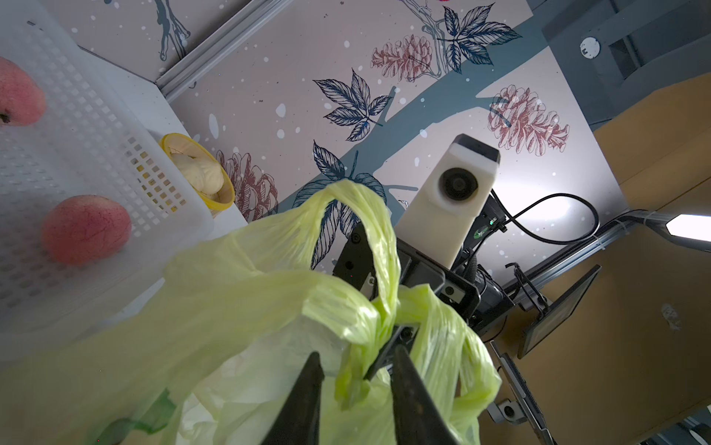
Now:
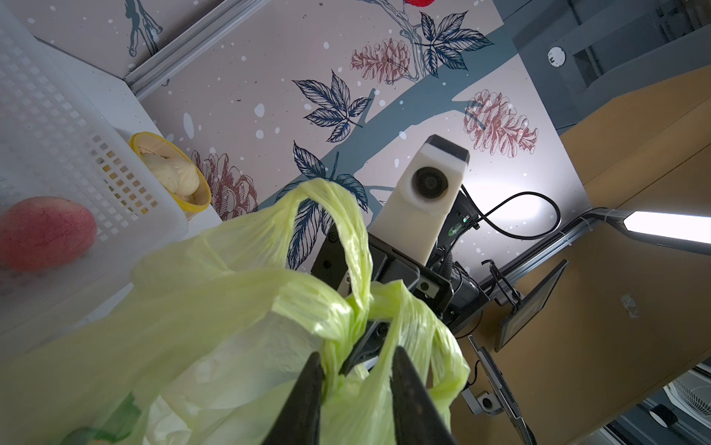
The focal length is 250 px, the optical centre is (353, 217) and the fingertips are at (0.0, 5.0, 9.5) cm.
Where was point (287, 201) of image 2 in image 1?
[314, 203]
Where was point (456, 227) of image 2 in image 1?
[482, 230]
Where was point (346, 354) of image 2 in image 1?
[372, 359]
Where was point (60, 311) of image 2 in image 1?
[100, 304]
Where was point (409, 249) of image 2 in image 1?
[434, 252]
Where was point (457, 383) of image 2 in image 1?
[487, 394]
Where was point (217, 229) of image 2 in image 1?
[245, 230]
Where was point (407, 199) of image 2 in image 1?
[433, 201]
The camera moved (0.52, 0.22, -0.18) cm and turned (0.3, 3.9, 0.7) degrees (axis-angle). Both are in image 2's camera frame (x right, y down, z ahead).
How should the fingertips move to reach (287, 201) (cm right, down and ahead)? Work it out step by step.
In image 1: (314, 203)
Lens distortion: small
Corrected for the turn = (314, 203) rotated by (-0.3, -3.9, -0.7) degrees = (296, 205)
Shift in x = 296 - 287 = 9 px, too small to triangulate
Depth: about 12.4 cm
Right of the camera = (x - centre x) * depth / focal length = (287 - 353) * 12.4 / 250 = -3.3 cm
Down from the camera = (y - centre y) * depth / focal length = (201 - 217) * 12.4 / 250 = -0.8 cm
Offset = (right, down, depth) - fingertips = (-3.3, -0.8, 12.4) - (0.0, 5.0, 9.5) = (-3.3, -5.8, 2.9) cm
Between the fingers? no
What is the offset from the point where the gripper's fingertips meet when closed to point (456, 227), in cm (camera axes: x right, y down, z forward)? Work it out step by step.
In image 1: (482, 230)
Lens distortion: small
Corrected for the turn = (482, 230) rotated by (-0.3, -3.9, -0.7) degrees = (461, 229)
Shift in x = 461 - 456 = 5 px, too small to triangulate
Depth: about 24.8 cm
Right of the camera = (x - centre x) * depth / focal length = (456 - 353) * 24.8 / 250 = 10.2 cm
Down from the camera = (y - centre y) * depth / focal length = (227 - 217) * 24.8 / 250 = 1.0 cm
Offset = (right, down, depth) - fingertips = (10.2, 1.0, 24.8) - (0.0, 5.0, 9.5) = (10.2, -4.0, 15.3) cm
Between the fingers? no
